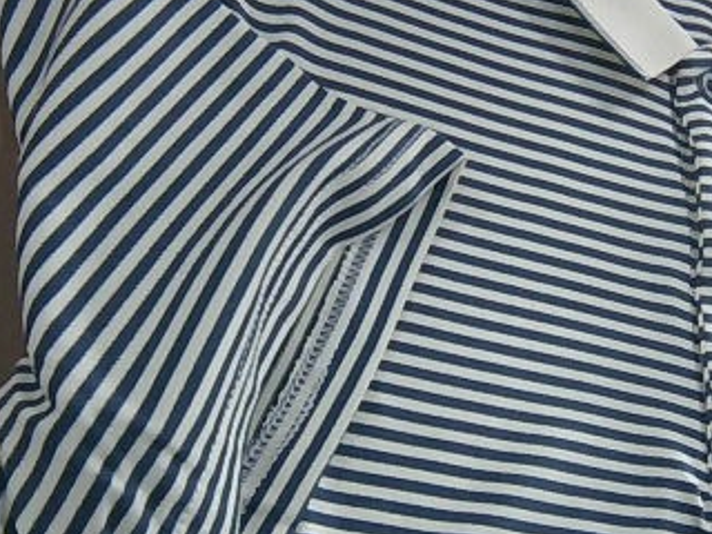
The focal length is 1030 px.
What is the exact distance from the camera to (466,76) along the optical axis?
0.36 m

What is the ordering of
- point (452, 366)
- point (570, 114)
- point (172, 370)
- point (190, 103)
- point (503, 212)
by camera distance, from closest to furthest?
point (172, 370)
point (190, 103)
point (452, 366)
point (503, 212)
point (570, 114)

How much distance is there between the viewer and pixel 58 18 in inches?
11.59

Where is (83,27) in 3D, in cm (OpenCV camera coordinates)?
(-7.2, -6.4, 29.3)

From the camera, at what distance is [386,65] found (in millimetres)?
345

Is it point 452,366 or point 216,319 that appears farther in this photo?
point 452,366

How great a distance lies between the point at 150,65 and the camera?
0.30 meters

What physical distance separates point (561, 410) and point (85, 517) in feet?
0.51

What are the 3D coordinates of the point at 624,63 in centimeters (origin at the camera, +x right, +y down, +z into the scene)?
(10.3, -7.8, 39.5)

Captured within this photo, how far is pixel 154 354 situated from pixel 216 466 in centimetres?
3.2

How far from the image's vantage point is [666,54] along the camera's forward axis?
399 mm

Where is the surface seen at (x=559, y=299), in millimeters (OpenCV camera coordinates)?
(69, 11, 348)

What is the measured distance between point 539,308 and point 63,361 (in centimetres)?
15.6

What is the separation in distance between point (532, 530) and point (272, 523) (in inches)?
3.35

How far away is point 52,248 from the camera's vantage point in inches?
10.64

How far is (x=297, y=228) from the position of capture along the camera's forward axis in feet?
0.99

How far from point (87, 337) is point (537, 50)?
0.20 m

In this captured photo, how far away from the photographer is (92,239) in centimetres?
27.4

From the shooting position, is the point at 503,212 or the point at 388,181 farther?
the point at 503,212

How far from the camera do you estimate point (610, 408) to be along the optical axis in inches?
13.51

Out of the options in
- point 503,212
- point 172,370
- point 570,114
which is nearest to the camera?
point 172,370

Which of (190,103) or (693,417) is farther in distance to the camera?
(693,417)

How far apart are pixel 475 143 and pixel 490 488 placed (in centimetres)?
11.6
